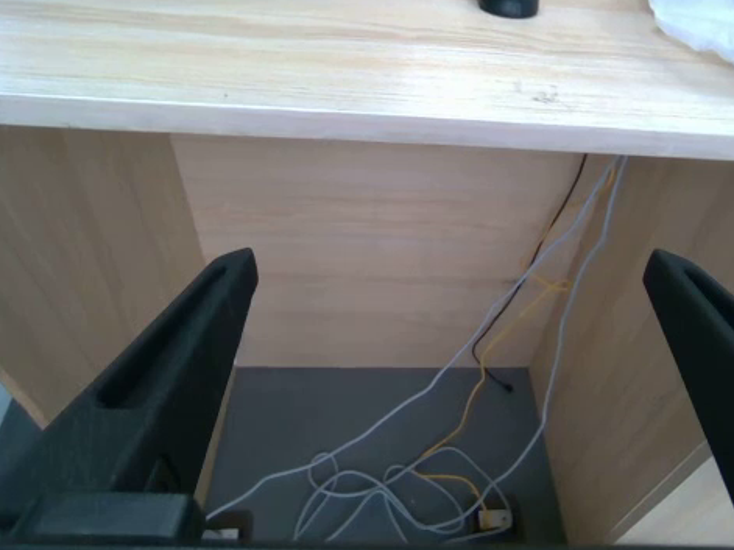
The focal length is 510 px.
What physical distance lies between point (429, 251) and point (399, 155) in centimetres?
22.2

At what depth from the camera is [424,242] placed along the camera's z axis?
995 mm

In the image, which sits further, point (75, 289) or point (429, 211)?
point (429, 211)

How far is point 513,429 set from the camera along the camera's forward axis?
3.838 ft

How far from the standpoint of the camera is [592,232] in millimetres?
921

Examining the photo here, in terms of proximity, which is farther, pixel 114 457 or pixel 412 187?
pixel 412 187

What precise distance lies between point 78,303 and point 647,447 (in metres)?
0.80

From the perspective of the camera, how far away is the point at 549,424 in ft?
3.69

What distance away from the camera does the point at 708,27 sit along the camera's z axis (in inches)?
14.80

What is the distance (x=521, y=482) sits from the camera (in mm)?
1095

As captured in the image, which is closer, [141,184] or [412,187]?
[141,184]

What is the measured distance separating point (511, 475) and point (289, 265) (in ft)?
2.17

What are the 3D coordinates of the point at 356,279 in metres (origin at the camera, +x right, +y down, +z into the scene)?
(-0.020, 0.011, 1.068)

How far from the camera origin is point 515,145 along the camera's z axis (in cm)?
27.5

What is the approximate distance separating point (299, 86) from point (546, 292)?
0.90 meters

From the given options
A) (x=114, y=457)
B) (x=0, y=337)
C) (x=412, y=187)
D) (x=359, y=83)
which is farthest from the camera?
(x=412, y=187)

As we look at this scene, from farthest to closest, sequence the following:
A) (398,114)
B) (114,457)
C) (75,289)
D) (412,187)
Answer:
(412,187) → (75,289) → (398,114) → (114,457)

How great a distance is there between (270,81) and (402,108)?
0.250 feet

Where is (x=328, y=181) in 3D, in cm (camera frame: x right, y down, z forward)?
(-6.5, -16.0, 90.4)

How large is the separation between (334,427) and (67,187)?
77.6 centimetres

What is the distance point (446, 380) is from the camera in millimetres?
1249

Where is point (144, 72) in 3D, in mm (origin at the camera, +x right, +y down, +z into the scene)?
(-120, -110, 294)

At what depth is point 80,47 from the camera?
0.32 m
